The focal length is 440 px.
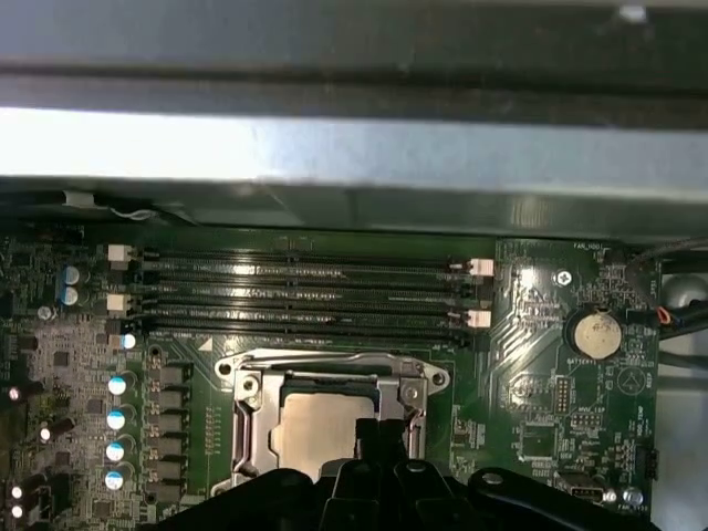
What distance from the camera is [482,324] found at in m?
0.17

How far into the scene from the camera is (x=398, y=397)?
0.19m

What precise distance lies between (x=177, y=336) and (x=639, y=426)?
208 mm

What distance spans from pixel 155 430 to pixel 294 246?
103 millimetres

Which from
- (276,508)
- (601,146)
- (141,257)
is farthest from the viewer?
(141,257)

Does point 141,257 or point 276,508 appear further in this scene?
point 141,257

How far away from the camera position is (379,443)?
133 mm

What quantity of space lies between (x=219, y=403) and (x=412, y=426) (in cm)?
8.5

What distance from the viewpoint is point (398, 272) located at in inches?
7.50

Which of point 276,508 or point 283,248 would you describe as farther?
point 283,248

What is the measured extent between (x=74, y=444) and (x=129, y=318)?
0.07 meters

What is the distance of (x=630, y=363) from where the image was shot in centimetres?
19.1

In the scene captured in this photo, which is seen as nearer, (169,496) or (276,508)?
(276,508)

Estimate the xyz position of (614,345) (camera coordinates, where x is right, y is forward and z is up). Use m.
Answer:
(0.112, 0.185, -0.032)

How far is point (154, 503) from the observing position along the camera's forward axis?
0.641 ft

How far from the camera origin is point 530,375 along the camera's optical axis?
192 millimetres

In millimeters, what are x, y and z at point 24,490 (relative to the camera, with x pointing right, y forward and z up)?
(-140, 186, -94)

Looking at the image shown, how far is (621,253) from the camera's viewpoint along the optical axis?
0.625ft

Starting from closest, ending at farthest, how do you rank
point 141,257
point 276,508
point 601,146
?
point 601,146
point 276,508
point 141,257

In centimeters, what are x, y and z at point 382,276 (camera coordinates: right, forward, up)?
(1.3, 19.1, -0.2)

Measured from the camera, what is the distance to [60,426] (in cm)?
19.0

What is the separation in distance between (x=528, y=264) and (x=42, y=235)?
217 mm

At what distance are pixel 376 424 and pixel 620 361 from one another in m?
0.12
